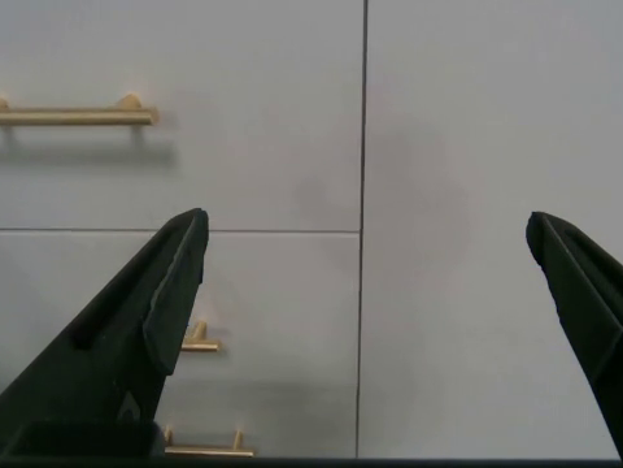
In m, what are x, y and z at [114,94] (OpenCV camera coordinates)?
(-0.130, -0.092, 0.285)

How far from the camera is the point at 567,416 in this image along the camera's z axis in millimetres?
467

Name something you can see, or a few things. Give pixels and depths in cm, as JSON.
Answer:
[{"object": "brass bar handle", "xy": [43, 117], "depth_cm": 25.2}]

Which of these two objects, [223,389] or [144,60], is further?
[223,389]

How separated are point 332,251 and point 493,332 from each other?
20.4 cm

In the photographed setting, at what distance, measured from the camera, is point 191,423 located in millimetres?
539

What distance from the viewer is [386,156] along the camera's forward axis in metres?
0.312

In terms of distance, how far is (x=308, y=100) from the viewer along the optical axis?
0.285m

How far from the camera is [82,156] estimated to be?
1.044 feet

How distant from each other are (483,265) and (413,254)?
0.230 feet

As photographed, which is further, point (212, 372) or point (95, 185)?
point (212, 372)

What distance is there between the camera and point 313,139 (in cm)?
30.4

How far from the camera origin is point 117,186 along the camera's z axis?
1.100ft

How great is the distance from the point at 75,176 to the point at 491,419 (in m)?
0.506

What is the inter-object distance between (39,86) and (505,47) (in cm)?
30.1

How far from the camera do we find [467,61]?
263 millimetres

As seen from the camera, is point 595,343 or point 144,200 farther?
point 144,200

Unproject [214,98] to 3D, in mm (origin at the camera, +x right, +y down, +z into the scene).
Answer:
(-64, -91, 286)
